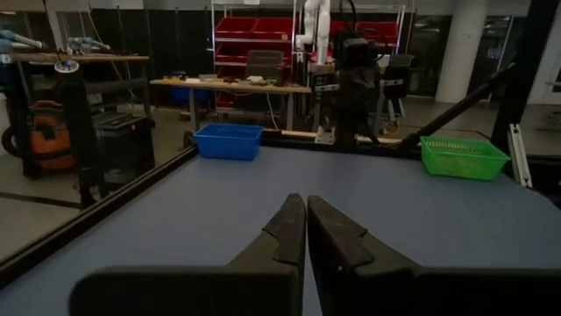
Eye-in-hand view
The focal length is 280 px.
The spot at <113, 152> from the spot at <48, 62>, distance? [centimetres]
Straight line: 163.9 centimetres.
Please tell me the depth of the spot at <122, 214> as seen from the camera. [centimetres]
Maybe 43.4 centimetres.
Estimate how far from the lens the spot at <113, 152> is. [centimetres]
The spot at <113, 152> sits about 215.4 centimetres away.
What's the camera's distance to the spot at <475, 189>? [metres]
It's about 0.558 metres away.
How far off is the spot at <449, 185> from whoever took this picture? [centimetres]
56.8 centimetres, roughly.
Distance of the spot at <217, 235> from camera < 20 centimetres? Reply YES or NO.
NO.
